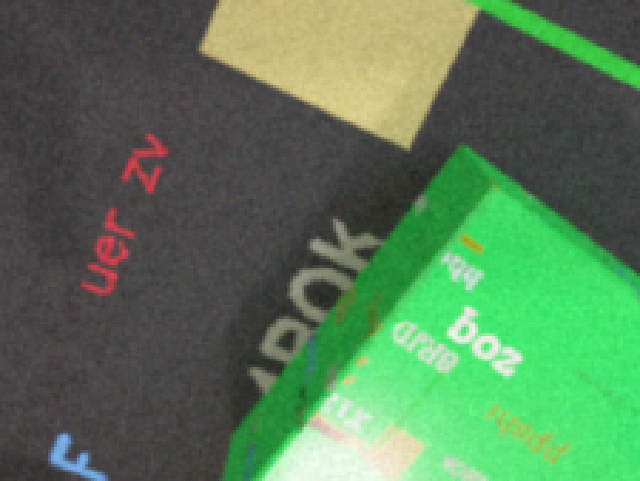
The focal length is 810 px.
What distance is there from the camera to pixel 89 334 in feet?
0.495

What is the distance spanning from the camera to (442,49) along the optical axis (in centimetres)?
13.4

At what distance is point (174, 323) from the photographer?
0.150 meters

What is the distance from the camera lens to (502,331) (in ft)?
0.378
